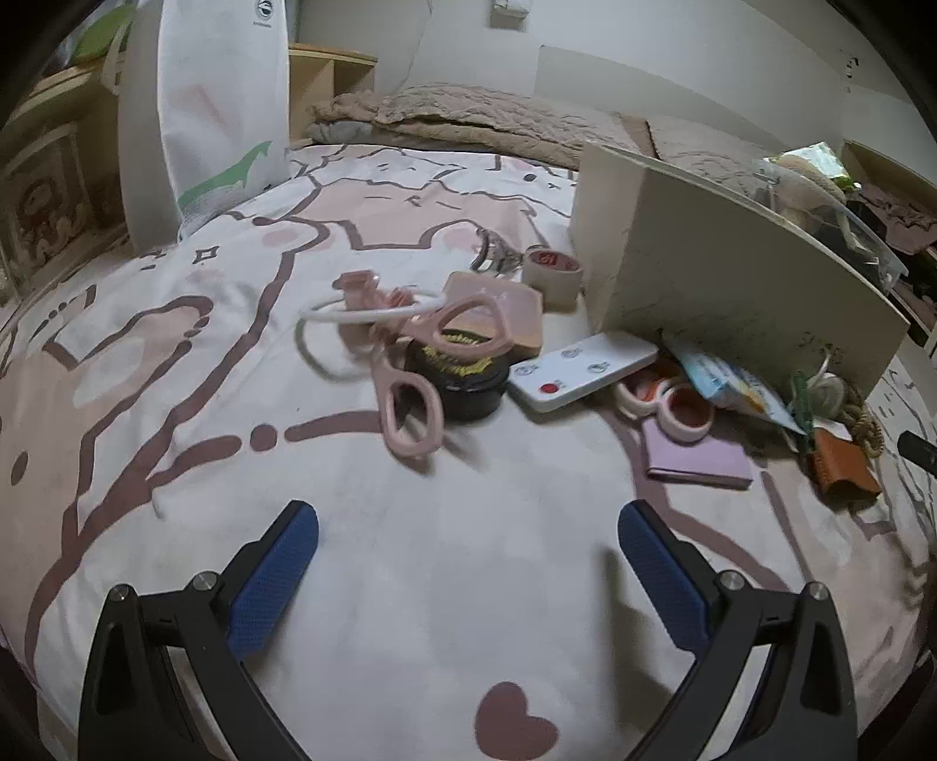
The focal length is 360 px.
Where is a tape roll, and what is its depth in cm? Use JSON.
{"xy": [548, 270], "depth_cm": 22.7}
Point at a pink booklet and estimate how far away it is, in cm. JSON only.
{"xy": [717, 460], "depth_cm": 14.5}
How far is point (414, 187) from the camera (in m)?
0.433
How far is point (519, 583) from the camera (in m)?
0.105
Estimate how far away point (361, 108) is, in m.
0.661
